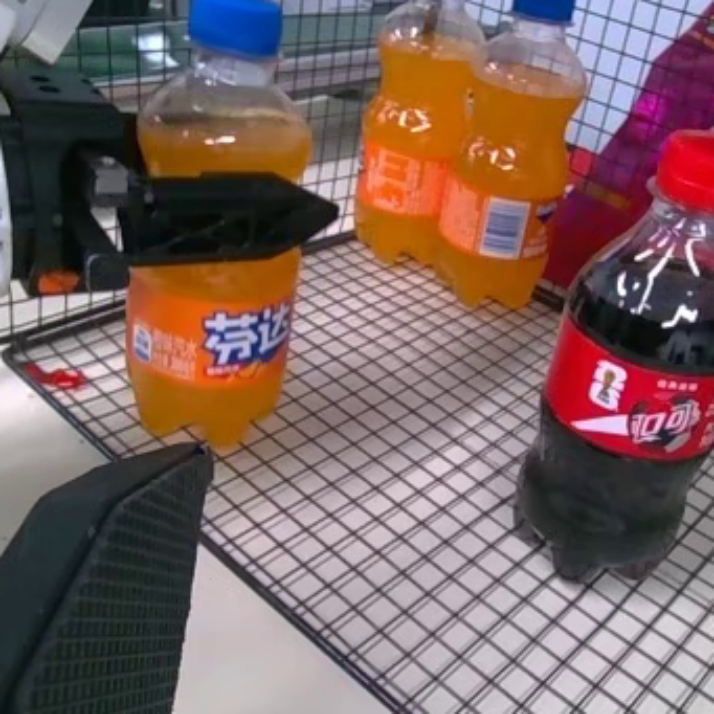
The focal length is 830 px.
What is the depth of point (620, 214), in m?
0.46
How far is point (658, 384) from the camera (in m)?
0.25
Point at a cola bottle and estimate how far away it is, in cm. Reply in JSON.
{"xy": [656, 340], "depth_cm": 24.5}
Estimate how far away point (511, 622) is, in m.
0.29
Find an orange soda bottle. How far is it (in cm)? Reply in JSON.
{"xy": [511, 168], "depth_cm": 40.2}
